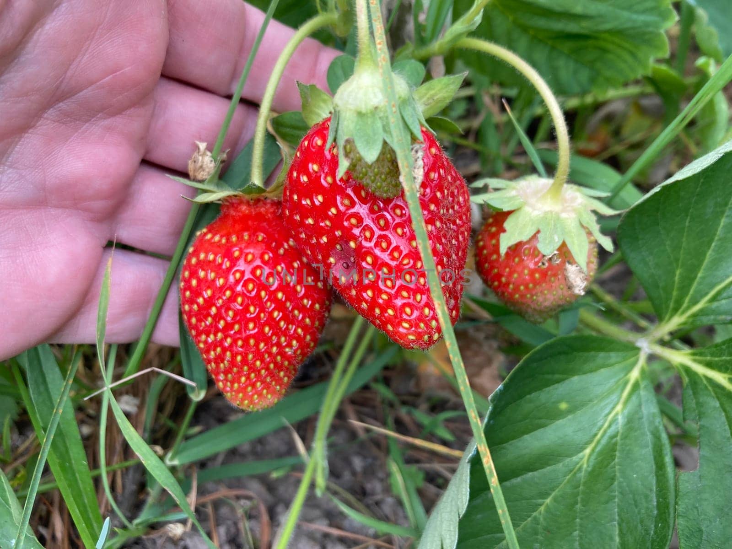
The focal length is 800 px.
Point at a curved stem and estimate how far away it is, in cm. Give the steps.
Position in the image: (272, 89)
Endpoints: (252, 181), (314, 16)
Size in pixels = √((314 − 252)² + (181 − 16)²) = 176 px
True size ≈ 3.7 cm
Distance = focal length × true size / size in pixels = 800 × 3.7 / 176 = 16.8 cm
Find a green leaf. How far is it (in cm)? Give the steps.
Position in the image: (271, 416)
Endpoints: (175, 460), (395, 352)
Size in pixels = √((395 − 175)² + (460 − 352)²) = 245 px
True size ≈ 5.7 cm
Distance = focal length × true size / size in pixels = 800 × 5.7 / 245 = 18.6 cm
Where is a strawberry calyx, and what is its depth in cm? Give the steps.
Position in the image: (547, 215)
Endpoints: (474, 186), (611, 240)
Size in pixels = √((611 − 474)² + (240 − 186)²) = 147 px
True size ≈ 3.1 cm
Distance = focal length × true size / size in pixels = 800 × 3.1 / 147 = 16.9 cm
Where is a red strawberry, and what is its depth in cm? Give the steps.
Position in the image: (379, 237)
Endpoints: (296, 152), (458, 314)
Size in pixels = √((458 − 296)² + (314 − 152)²) = 229 px
True size ≈ 4.3 cm
Distance = focal length × true size / size in pixels = 800 × 4.3 / 229 = 15.0 cm
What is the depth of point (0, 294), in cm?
17.1
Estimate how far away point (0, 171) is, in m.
0.170
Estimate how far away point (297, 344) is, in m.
0.166
